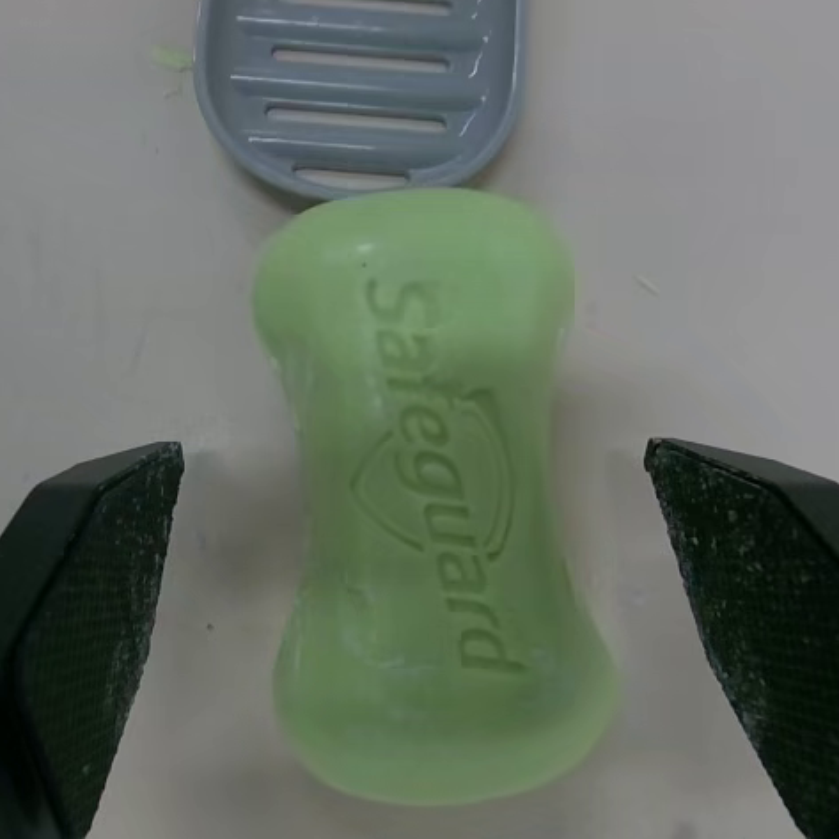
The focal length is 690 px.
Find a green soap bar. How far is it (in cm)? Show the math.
Position in the image: (444, 674)
Edges: (393, 192), (457, 802)
Apparent size = √((457 − 393)² + (802 − 192)²) = 613 px
Physical size ≈ 8.3 cm
Distance = focal length × physical size / apparent size = 690 × 8.3 / 613 = 9.3 cm
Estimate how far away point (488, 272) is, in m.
0.095
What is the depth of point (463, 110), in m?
0.127
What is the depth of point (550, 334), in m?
0.098
